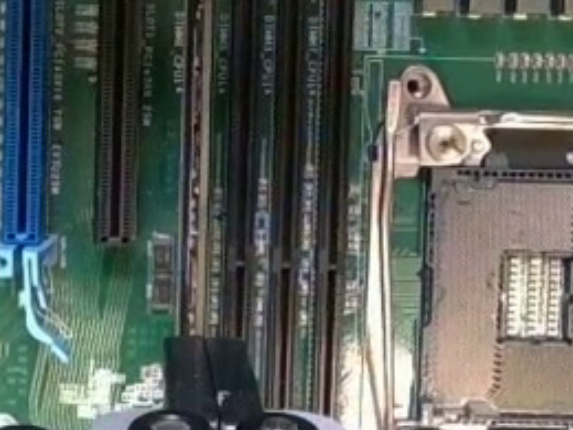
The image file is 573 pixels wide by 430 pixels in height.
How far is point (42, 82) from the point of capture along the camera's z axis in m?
0.185

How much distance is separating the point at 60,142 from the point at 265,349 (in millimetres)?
66

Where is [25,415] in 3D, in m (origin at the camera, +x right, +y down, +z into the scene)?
(-0.061, 0.047, 0.201)

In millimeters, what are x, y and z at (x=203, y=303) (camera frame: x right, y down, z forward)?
(-19, 20, 201)

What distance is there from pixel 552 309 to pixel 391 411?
0.043 meters

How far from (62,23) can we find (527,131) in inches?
4.26

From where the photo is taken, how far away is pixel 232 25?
19.2 cm

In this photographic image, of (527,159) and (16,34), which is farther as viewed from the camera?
(527,159)

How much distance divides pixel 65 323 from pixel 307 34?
86 millimetres

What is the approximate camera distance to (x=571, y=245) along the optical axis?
0.692 ft

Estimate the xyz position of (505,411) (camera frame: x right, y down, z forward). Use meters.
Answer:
(0.049, 0.044, 0.214)

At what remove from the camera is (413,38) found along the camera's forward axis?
0.201 meters

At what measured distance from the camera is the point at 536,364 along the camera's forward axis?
21.4cm

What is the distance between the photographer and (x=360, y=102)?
0.660ft

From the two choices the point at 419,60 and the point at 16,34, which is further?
the point at 419,60

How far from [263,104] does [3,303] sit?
0.075 metres

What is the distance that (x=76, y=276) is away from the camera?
198mm

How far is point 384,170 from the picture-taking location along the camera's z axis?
202 mm

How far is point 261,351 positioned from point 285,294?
0.047 ft

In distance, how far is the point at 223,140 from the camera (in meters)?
0.196
